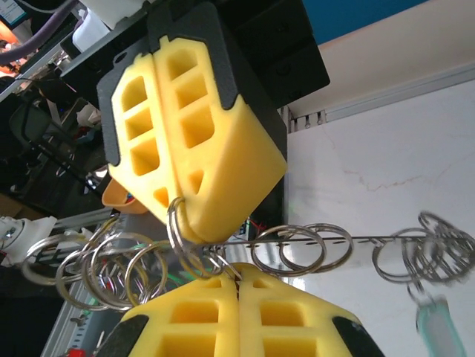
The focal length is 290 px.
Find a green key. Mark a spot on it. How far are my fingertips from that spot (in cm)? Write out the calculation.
Where the fingertips would meet: at (240, 283), depth ≈ 9.4 cm
Green key: at (434, 327), depth ≈ 36.1 cm
Ahead = object depth − fingertip depth = 36.1 − 9.4 = 26.7 cm
Right of the fingertips ≈ 24.6 cm
Down from the fingertips ≈ 15.2 cm
Total distance = √(ahead² + right² + down²) = √(26.7² + 24.6² + 15.2²) = 39.4 cm
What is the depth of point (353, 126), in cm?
61.6
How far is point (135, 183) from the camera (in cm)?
8.7
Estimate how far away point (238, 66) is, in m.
0.09
